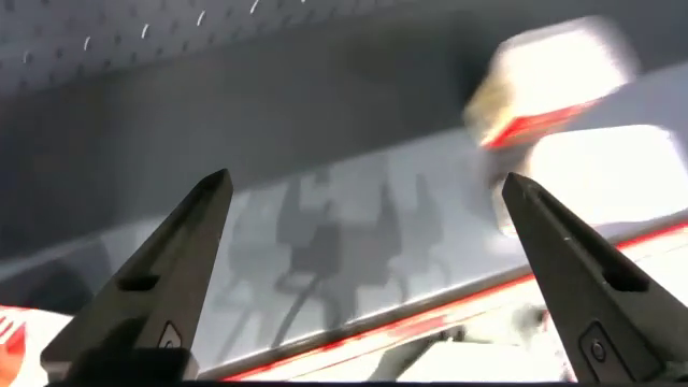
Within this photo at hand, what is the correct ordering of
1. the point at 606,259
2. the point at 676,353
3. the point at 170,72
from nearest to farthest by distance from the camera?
1. the point at 676,353
2. the point at 606,259
3. the point at 170,72

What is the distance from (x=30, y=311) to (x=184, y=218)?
0.169 metres

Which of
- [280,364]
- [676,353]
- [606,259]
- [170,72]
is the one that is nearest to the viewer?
[676,353]

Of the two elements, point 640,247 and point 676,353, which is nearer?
point 676,353

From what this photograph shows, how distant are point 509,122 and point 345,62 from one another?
161 millimetres

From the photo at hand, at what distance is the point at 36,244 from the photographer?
28.7 centimetres

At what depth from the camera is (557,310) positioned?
0.099 m

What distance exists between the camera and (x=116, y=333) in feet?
0.224

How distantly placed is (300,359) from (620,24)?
0.470m

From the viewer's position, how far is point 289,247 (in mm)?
289

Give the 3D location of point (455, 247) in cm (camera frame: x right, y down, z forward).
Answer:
(9.4, 3.8, 29.2)

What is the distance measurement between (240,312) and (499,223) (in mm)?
225

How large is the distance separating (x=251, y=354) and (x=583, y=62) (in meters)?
0.328

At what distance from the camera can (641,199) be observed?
8.76 inches

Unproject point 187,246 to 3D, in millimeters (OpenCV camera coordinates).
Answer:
(-40, 12, 91)

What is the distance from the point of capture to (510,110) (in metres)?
0.260

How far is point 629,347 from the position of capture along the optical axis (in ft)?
0.235

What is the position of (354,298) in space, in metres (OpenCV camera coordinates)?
(0.010, 0.076, 0.279)

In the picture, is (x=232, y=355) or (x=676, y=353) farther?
(x=232, y=355)

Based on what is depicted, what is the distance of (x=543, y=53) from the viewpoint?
253 millimetres

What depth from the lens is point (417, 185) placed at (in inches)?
12.11

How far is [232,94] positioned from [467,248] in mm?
252

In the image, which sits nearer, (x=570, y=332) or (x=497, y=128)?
(x=570, y=332)
